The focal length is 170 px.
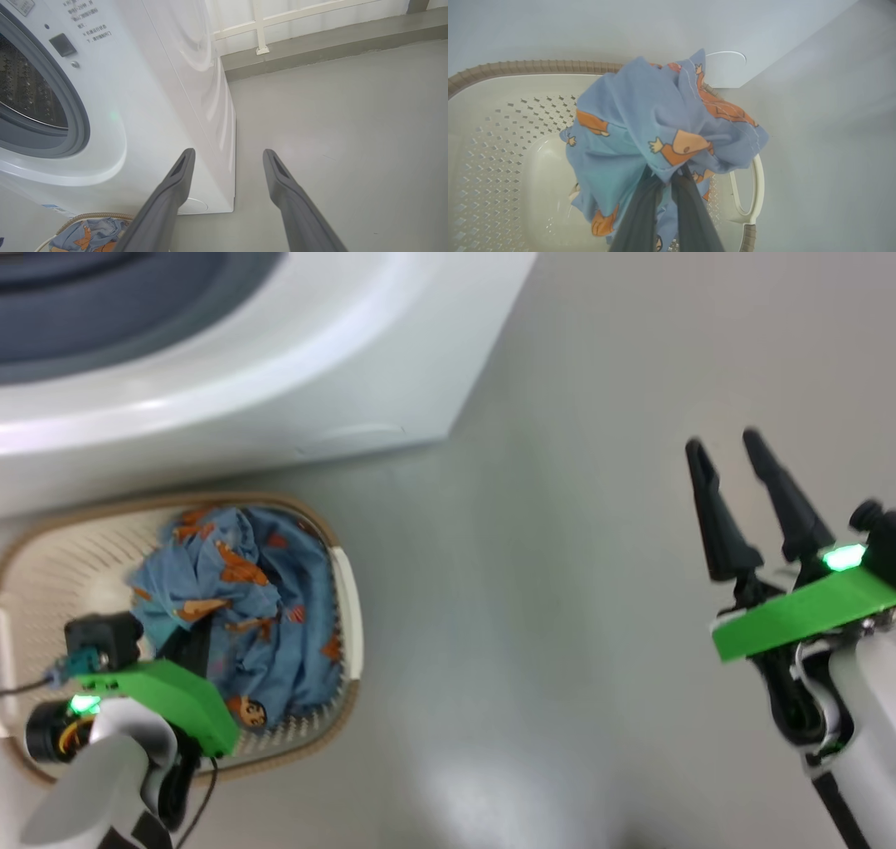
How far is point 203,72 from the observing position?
0.352 meters

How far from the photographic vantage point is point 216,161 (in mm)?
346

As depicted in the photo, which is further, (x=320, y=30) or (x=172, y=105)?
(x=320, y=30)

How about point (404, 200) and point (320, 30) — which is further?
point (320, 30)

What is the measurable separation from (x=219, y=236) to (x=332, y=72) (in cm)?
83.4

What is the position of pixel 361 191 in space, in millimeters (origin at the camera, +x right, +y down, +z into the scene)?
(335, 158, 403)

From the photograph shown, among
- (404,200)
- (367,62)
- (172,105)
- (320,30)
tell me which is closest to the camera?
(172,105)

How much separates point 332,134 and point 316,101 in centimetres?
18.7

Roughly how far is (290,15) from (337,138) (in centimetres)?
65.1

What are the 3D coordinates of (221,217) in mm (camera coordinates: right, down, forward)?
(-4, 240, 447)

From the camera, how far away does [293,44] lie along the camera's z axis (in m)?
0.965

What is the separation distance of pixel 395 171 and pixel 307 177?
210 mm

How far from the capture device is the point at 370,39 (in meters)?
0.817

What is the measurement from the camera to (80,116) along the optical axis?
0.842 feet

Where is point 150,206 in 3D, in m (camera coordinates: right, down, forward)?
(-0.027, 0.031, 0.065)

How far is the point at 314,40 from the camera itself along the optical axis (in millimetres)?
951

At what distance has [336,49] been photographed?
0.873 m

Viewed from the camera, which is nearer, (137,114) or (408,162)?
(137,114)

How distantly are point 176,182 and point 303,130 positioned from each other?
598 mm

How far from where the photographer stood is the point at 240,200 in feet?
1.544

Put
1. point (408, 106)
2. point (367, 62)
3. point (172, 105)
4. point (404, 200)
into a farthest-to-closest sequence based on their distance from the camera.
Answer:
point (367, 62) → point (408, 106) → point (404, 200) → point (172, 105)

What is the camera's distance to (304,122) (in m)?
0.619

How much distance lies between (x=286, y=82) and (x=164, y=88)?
757 millimetres
